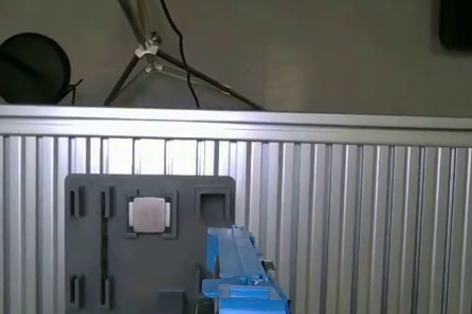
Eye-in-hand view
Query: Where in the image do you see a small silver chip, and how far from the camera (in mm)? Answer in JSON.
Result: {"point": [149, 214], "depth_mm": 497}
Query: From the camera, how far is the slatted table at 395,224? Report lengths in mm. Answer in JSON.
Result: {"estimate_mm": 530}
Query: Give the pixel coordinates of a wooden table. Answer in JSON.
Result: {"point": null}
